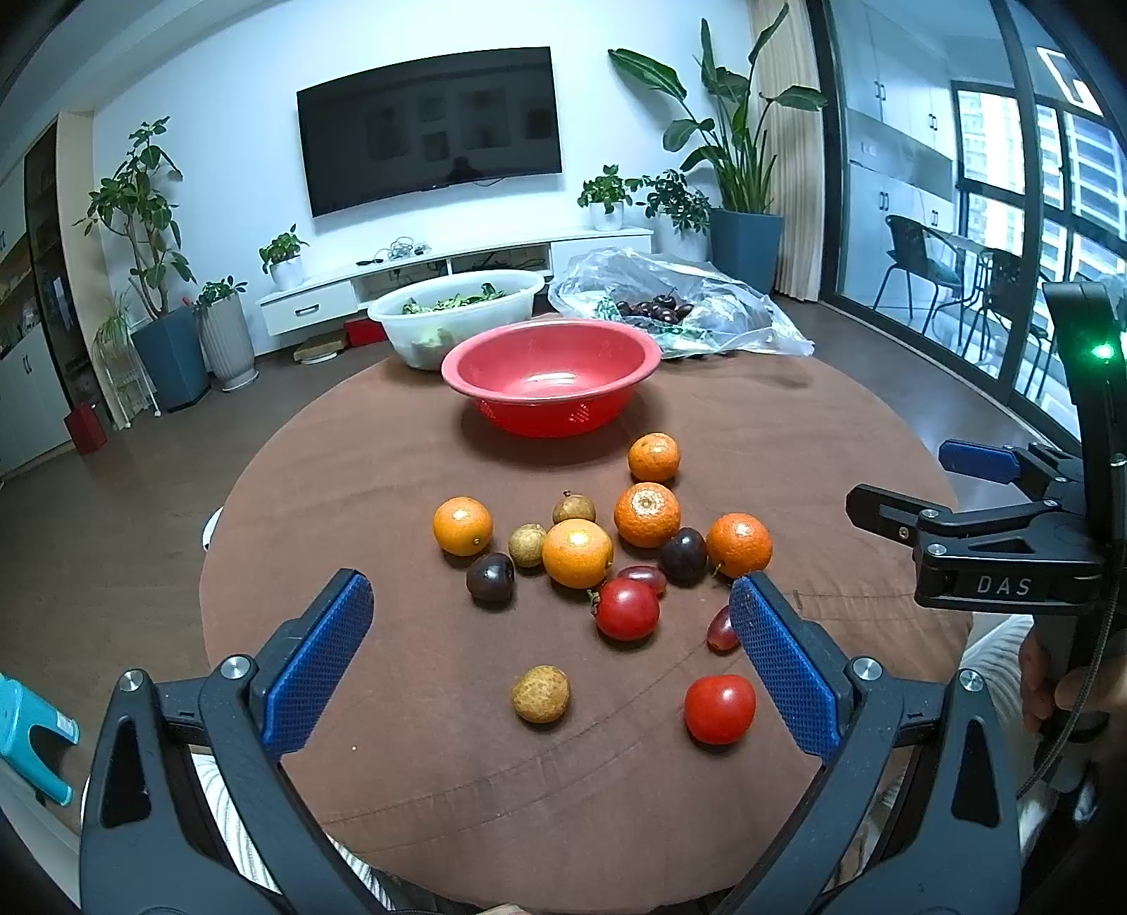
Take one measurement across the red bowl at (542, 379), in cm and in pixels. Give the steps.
Real size ~ 16.6 cm
Edges: (444, 378), (644, 378)
Size in pixels = 644 - 444 = 200 px
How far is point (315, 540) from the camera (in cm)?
28.8
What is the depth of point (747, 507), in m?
0.277
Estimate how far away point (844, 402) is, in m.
0.381
